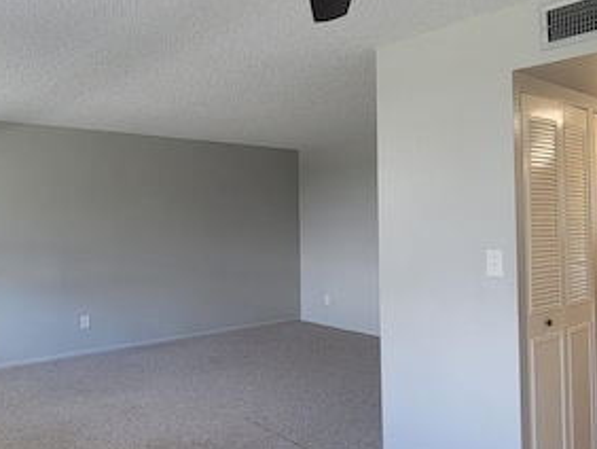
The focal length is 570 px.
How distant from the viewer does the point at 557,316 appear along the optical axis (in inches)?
111

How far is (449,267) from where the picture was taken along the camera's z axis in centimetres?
282

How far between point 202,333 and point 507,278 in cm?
473

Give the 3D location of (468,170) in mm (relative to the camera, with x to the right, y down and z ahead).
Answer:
(795, -261, 2721)

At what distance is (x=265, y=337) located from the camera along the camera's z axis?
21.8 ft

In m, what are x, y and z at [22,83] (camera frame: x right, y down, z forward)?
(-1.88, -0.96, 3.75)

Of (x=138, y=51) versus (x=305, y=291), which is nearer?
(x=138, y=51)

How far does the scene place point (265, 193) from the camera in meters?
7.38

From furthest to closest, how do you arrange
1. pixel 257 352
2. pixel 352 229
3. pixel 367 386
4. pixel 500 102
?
pixel 352 229 → pixel 257 352 → pixel 367 386 → pixel 500 102

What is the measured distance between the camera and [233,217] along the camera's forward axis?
7060 mm

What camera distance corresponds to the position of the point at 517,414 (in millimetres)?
2588

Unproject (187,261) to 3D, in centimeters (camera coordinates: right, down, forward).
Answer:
(-131, 41, 660)

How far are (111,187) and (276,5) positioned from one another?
159 inches

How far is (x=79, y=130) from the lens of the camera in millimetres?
5709

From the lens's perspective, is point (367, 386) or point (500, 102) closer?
point (500, 102)

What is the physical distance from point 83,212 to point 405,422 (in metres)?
4.06

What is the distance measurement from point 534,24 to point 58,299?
490 cm

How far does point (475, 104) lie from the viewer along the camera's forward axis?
269cm

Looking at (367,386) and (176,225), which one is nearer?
(367,386)

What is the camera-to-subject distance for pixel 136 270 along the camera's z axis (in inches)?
243

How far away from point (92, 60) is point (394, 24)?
68.2 inches

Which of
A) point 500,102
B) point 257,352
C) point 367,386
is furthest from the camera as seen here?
point 257,352

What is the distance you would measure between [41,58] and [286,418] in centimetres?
280
